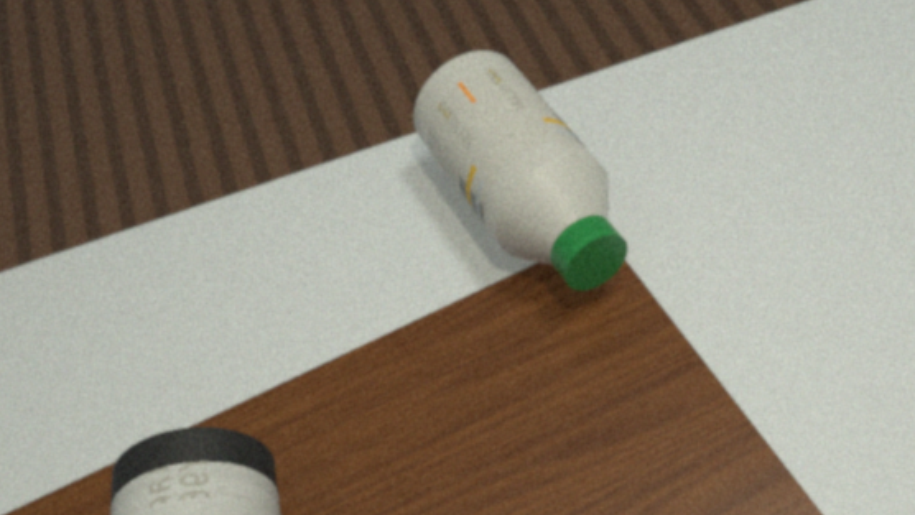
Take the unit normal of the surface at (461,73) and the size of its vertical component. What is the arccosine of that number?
7 deg.

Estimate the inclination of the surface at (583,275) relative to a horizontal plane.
90 deg.

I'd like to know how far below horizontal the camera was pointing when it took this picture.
49 deg.

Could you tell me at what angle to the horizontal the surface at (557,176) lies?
32 deg.

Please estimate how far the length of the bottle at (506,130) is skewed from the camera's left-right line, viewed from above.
63 deg.

